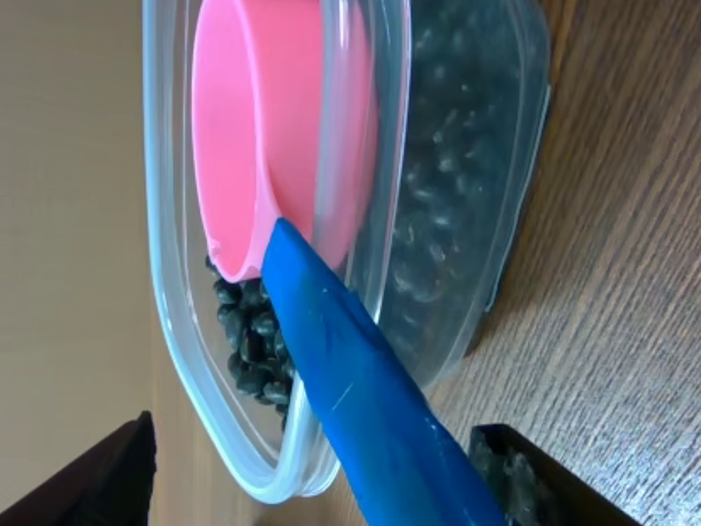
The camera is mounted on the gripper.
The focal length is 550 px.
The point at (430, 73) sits 4.3 inches from the camera.
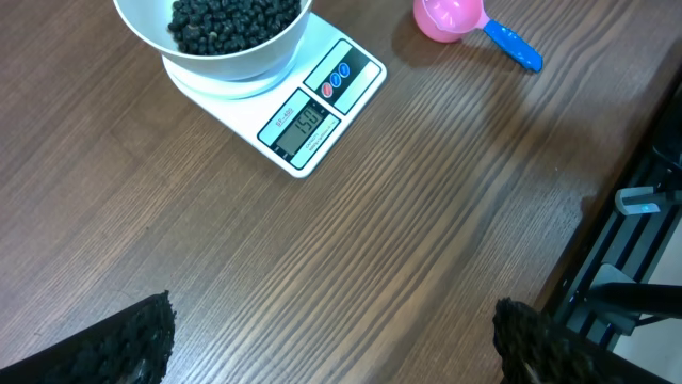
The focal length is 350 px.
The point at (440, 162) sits 14.0 inches from the camera.
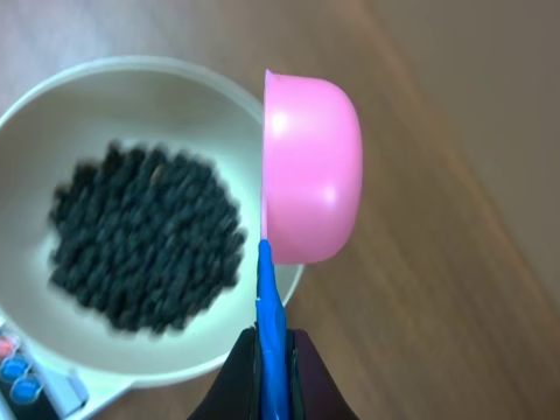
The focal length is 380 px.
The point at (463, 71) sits 14.8 inches from the camera.
